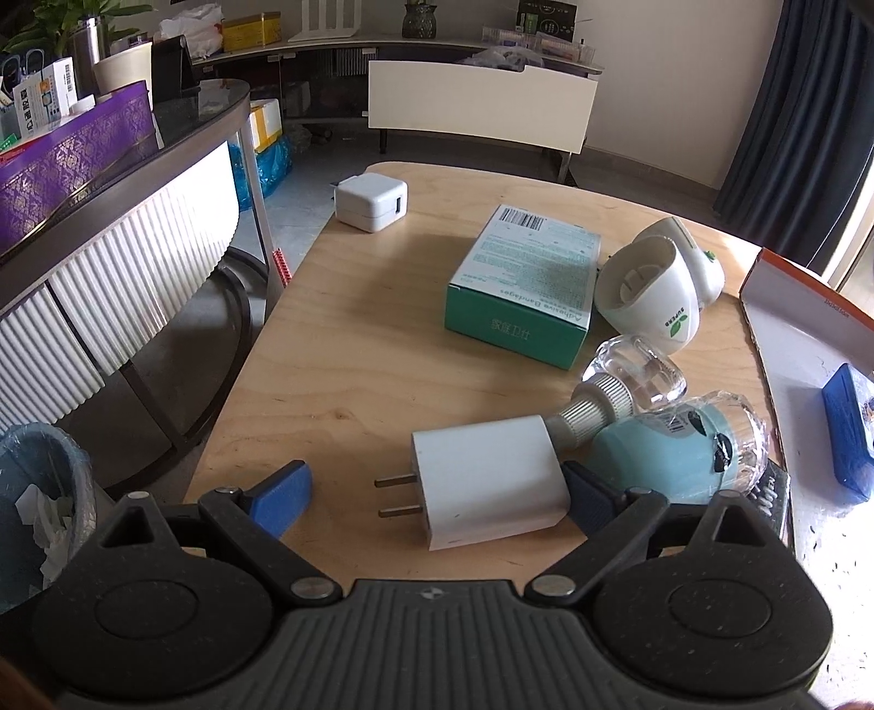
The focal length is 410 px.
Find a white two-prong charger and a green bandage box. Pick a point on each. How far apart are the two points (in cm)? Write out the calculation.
White two-prong charger: pixel (484, 485), depth ≈ 12.4 cm
Green bandage box: pixel (521, 289), depth ≈ 18.8 cm
Gap in the image plane ≈ 7.9 cm
Depth gap = 18.8 − 12.4 = 6.4 cm
Straight-line distance = √(gap in the image plane² + depth gap²) = √(7.9² + 6.4²) = 10.2 cm
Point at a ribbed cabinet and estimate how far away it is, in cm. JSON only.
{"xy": [110, 284], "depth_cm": 30.0}
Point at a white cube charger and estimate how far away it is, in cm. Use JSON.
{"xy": [371, 201], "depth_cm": 24.6}
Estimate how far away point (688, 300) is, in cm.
17.6
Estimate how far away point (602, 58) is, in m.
1.020
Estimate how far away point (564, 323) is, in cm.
17.8
